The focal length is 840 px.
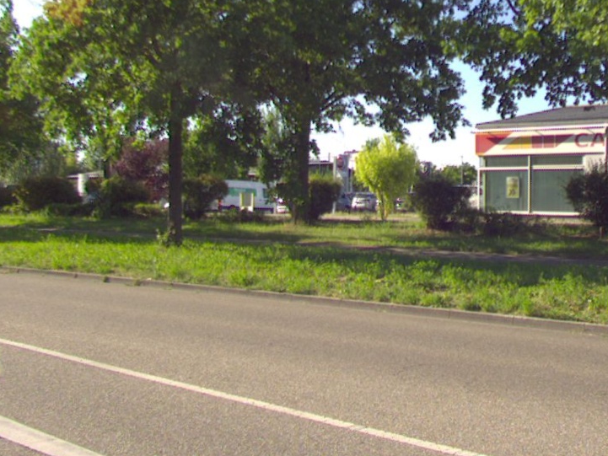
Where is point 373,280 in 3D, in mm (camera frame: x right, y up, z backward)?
(1233, -866, -14442)

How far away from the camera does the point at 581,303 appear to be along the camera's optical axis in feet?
36.7

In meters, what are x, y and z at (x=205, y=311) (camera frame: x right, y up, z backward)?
(-1.38, -1.15, -12.30)

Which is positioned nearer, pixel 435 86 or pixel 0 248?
pixel 0 248

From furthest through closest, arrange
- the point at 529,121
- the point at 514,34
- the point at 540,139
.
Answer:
the point at 529,121 > the point at 540,139 > the point at 514,34

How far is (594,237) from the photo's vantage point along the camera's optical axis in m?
22.1

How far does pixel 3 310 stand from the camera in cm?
1235

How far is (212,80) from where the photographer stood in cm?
1662

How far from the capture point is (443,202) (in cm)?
2575

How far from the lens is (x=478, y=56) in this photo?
2032cm

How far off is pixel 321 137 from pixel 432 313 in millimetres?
7405

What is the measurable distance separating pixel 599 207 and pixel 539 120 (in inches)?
589

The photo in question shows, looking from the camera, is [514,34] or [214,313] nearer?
[214,313]

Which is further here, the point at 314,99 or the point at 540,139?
the point at 540,139

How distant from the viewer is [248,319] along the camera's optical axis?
11.6 m

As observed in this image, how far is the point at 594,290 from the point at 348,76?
16700 millimetres

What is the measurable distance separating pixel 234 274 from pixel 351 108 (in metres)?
16.5

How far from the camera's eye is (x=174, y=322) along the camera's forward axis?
1121 centimetres

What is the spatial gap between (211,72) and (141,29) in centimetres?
154

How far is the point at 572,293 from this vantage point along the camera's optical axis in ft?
38.1

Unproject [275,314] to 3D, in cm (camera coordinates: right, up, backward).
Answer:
(-38, -118, -1207)

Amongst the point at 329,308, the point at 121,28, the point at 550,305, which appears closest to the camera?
the point at 550,305

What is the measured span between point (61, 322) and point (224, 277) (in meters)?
4.51
